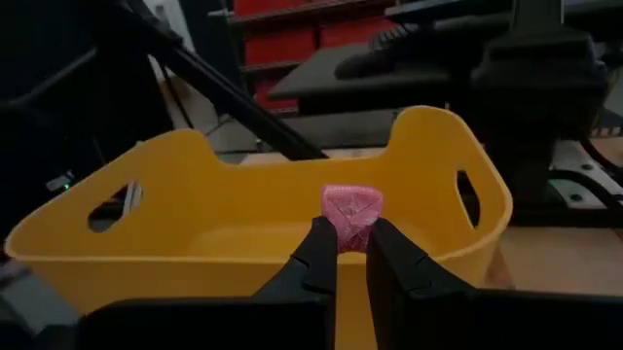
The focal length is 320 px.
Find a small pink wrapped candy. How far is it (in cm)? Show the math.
Pixel: (351, 214)
Edges: (352, 185), (352, 250)
Span in the image = 250 − 185 = 65 px
True span ≈ 2.1 cm
Distance = focal length × true span ÷ span in the image = 320 × 2.1 ÷ 65 = 10.3 cm
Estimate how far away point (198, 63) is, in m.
0.287
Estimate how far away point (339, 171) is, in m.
0.297
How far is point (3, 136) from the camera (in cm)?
40.0
